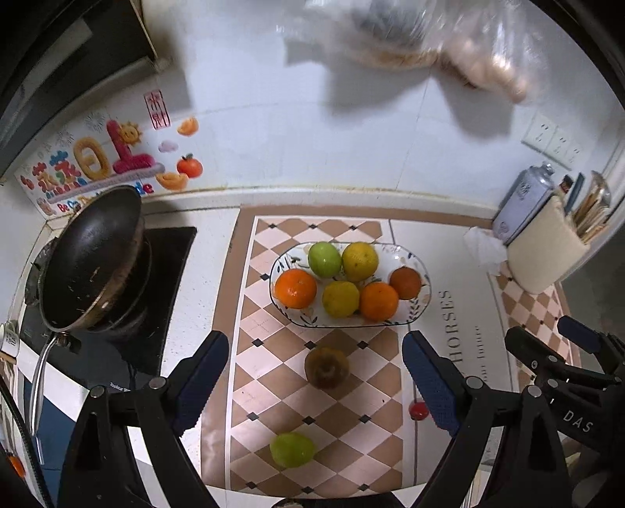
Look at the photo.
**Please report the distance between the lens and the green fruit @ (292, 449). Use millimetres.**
238 millimetres

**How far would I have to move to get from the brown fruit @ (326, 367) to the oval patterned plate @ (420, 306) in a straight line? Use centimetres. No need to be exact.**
19 centimetres

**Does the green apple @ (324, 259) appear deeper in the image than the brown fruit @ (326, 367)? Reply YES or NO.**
YES

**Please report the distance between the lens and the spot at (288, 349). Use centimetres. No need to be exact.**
36 centimetres

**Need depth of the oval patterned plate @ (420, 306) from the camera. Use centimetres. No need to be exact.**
37 centimetres

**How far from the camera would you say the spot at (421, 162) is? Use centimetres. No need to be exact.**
42 centimetres

